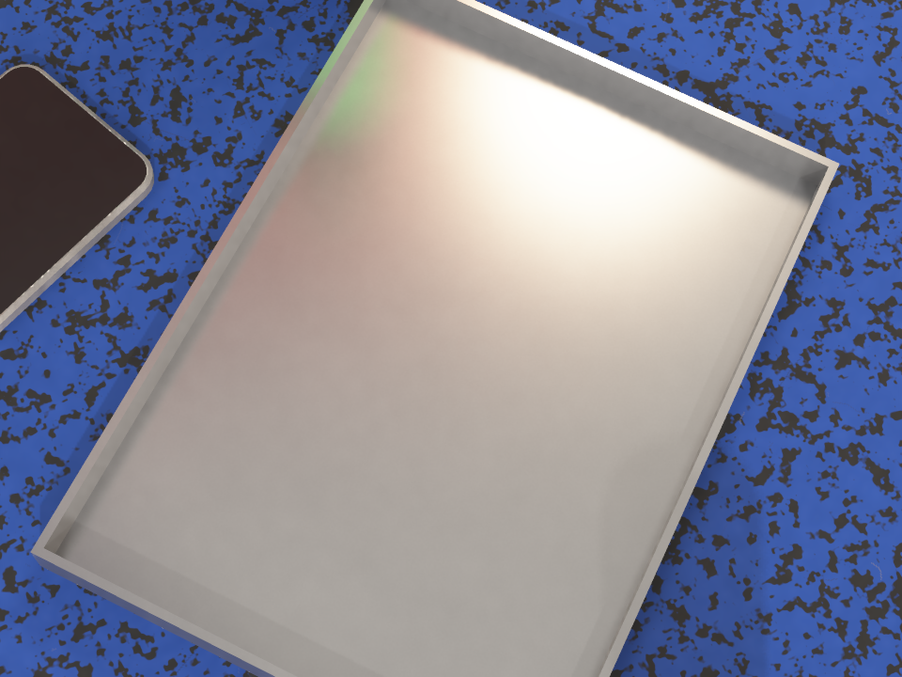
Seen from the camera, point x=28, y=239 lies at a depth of 59.1 centimetres.
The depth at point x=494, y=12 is 62.5 centimetres.
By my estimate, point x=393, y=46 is 63.5 centimetres from the camera.
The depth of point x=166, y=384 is 58.0 centimetres.
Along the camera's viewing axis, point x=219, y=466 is 57.0 centimetres out.
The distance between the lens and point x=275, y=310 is 59.2 centimetres.
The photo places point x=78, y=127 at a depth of 60.9 centimetres.
